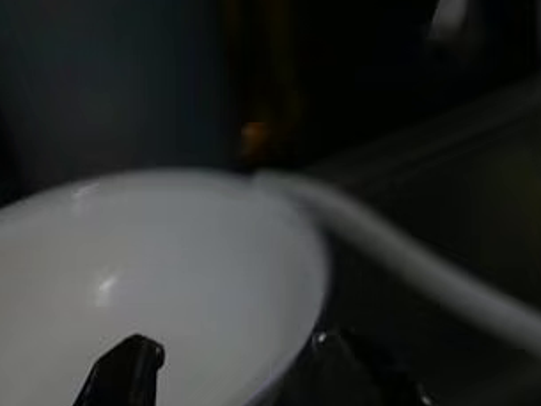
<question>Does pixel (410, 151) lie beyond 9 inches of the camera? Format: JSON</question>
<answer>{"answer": true}</answer>
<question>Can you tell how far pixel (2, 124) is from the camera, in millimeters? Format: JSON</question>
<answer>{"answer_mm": 304}</answer>
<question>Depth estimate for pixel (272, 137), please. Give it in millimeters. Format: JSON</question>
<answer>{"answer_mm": 421}</answer>
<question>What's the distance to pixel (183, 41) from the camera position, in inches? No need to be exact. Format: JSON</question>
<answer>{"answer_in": 12}</answer>
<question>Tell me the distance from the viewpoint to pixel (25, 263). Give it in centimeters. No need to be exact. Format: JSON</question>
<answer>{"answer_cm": 27}</answer>
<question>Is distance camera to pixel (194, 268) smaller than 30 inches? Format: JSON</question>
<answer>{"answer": true}</answer>
